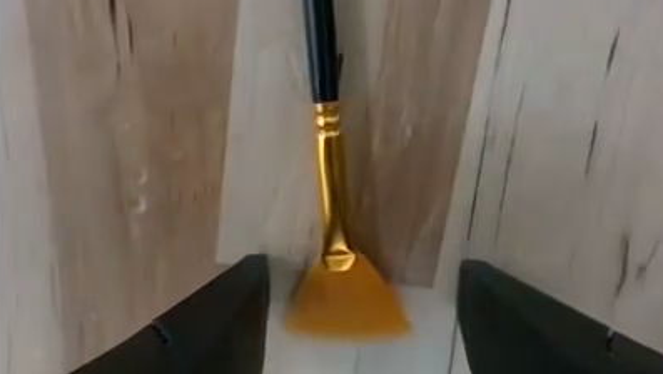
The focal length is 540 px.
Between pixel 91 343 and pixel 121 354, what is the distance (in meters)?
0.047

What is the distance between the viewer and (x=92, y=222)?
0.099 meters

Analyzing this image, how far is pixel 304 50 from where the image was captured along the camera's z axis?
0.307 ft

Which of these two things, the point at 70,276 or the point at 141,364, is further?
the point at 70,276

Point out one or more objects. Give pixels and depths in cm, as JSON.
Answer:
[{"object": "dark-handled brush", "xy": [321, 94], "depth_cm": 9.4}]

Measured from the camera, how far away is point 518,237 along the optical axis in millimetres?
103

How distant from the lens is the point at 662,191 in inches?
3.99

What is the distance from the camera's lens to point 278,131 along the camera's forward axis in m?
0.096

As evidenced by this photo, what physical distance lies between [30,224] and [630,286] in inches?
4.53

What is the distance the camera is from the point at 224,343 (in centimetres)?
7.2

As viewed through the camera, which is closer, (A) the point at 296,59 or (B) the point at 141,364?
(B) the point at 141,364

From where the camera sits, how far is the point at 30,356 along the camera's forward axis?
10.5 centimetres

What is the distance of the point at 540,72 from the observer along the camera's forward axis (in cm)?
9.5

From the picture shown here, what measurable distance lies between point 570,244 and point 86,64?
0.094m

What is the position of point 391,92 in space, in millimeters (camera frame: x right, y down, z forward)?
(10, -16, 96)

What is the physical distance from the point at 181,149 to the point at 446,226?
51mm

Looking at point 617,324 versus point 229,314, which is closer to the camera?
point 229,314

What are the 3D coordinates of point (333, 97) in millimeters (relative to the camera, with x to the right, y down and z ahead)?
(0, -15, 94)
